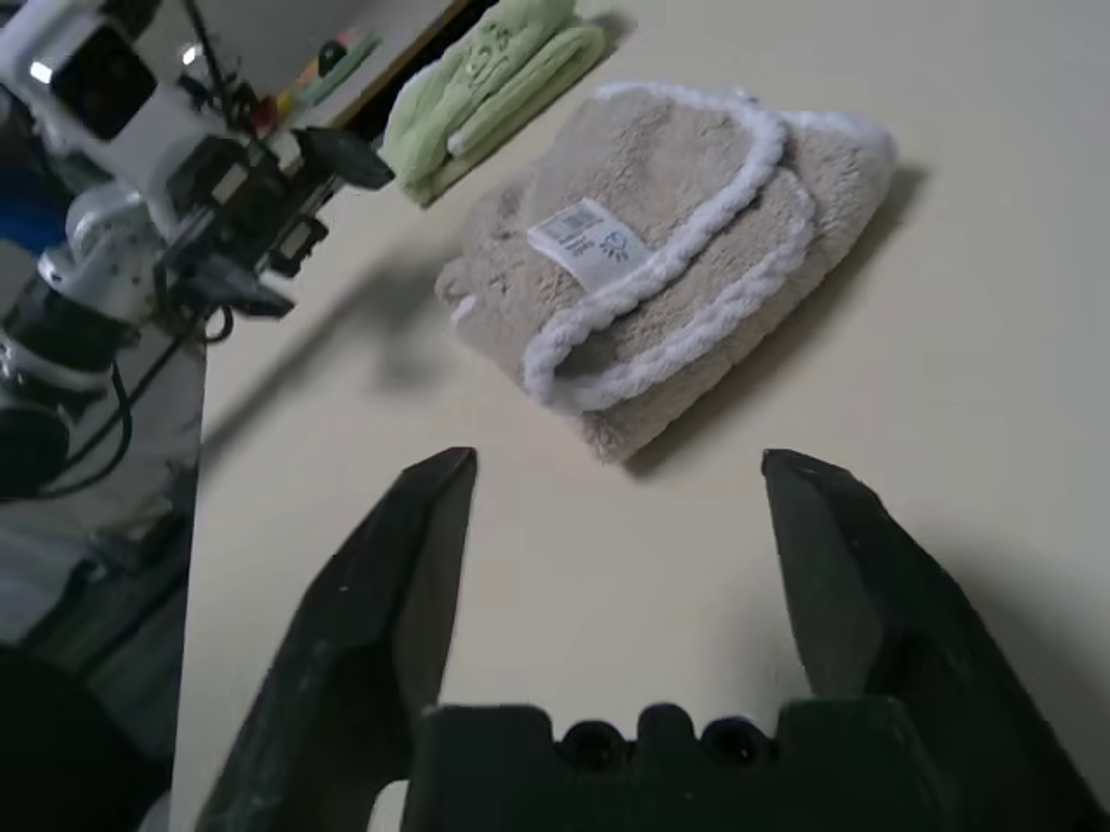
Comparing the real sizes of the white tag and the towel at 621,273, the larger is the towel.
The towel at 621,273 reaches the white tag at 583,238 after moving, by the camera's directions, 0.011 m left, 0.012 m up and 0.005 m forward.
